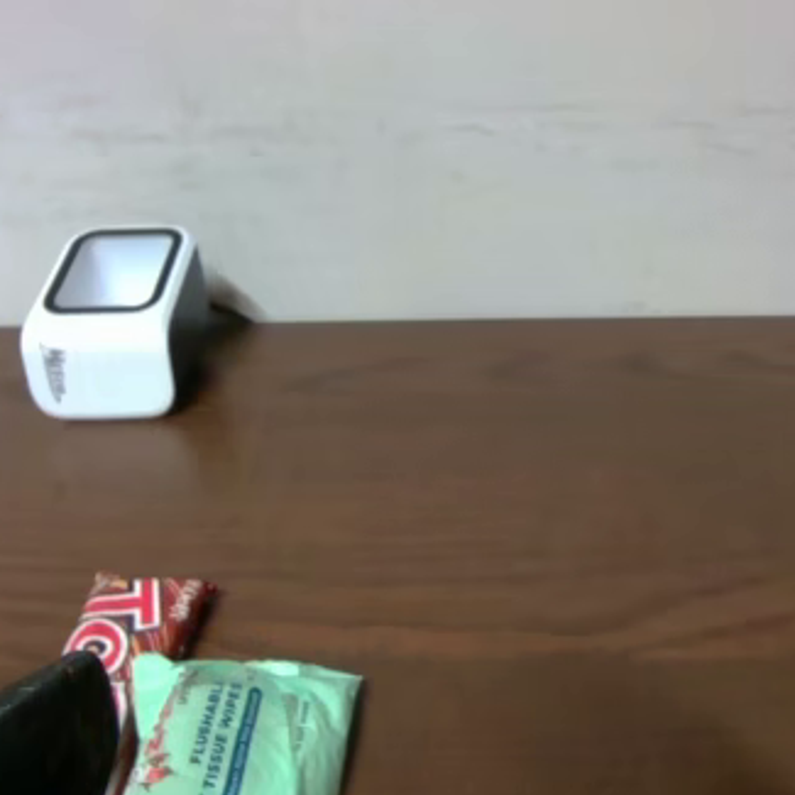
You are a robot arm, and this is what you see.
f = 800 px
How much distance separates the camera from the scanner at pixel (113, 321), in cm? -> Around 45.7 centimeters
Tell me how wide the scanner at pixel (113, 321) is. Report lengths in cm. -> Around 11.1 centimeters
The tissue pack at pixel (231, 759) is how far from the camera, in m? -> Around 0.240 meters
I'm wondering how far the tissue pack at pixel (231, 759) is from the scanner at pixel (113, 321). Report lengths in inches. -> Around 12.1 inches
